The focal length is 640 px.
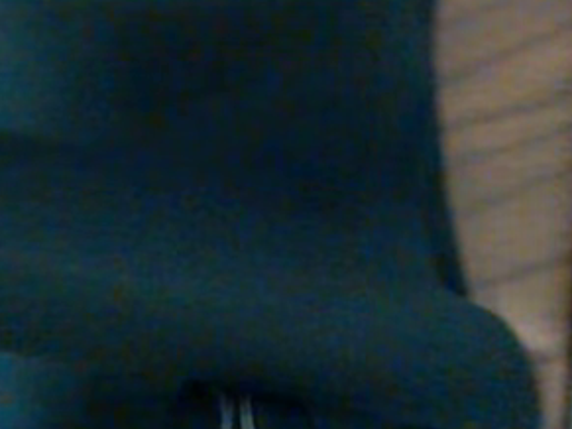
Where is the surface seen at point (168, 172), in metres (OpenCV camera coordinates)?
(-0.019, -0.007, 0.100)

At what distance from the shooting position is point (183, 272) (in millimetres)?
99

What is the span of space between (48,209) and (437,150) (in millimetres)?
62

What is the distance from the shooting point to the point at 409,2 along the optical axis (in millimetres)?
97

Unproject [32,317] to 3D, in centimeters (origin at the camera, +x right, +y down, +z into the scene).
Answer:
(-4.0, 1.6, 9.9)

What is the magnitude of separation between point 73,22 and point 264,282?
0.05 metres

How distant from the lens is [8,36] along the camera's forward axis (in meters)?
0.09

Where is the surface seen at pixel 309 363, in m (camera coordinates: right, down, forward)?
(0.003, 0.022, 0.099)

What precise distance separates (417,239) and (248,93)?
0.115ft

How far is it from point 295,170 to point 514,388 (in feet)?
0.16

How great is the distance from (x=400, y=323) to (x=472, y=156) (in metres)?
0.03

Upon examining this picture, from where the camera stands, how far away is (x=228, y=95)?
9.8 centimetres

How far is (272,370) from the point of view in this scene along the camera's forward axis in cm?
9.0

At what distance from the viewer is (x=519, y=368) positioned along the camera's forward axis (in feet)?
0.35

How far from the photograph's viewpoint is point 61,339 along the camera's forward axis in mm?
100

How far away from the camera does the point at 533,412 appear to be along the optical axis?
109 millimetres

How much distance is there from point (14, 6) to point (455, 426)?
9.4cm

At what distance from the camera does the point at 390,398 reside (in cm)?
10.1
